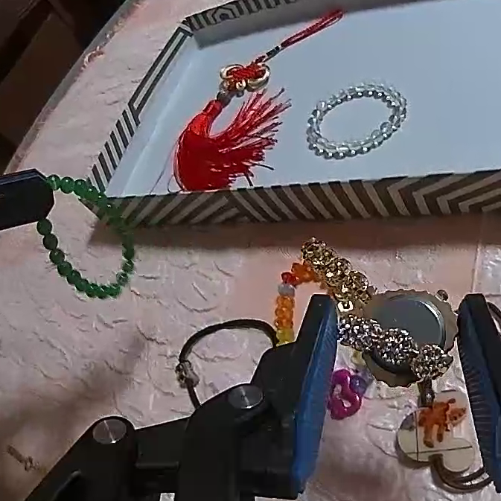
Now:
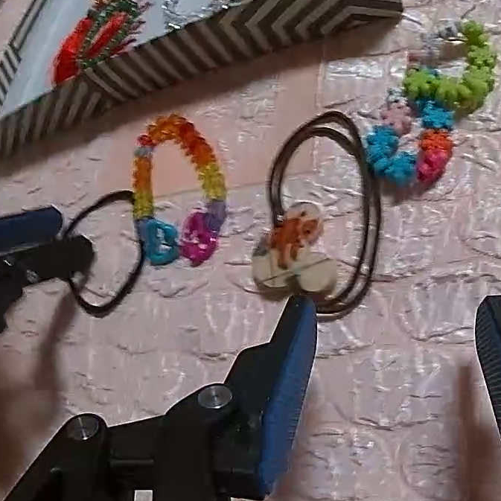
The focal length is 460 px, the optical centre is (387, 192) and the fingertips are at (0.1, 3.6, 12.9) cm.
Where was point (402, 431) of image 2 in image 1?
out of view
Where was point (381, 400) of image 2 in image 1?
out of view
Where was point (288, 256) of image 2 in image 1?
[434, 436]
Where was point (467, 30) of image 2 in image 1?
out of view
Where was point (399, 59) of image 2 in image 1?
out of view
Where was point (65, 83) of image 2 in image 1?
[204, 193]
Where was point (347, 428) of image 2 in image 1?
out of view
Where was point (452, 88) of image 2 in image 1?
out of view
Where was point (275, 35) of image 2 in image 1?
[437, 205]
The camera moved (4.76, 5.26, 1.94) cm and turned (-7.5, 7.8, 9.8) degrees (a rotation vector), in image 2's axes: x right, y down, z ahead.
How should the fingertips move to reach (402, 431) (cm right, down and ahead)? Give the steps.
In image 1: out of view, so can't triangulate
Estimated depth ~ 13.6 cm
Right of the camera ~ 0.5 cm
Down from the camera ~ 7.8 cm
Offset = (right, down, depth) - fingertips = (0.5, 7.8, 13.6) - (0.1, 3.6, 12.9) = (0.4, 4.2, 0.7) cm
Between the fingers? no
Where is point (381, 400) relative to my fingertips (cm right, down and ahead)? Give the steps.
In image 1: out of view, so can't triangulate
Estimated depth ~ 14.2 cm
Right of the camera ~ -0.2 cm
Down from the camera ~ 6.9 cm
Offset = (right, down, depth) - fingertips = (-0.2, 6.9, 14.2) - (0.1, 3.6, 12.9) = (-0.3, 3.3, 1.3) cm
Between the fingers? no
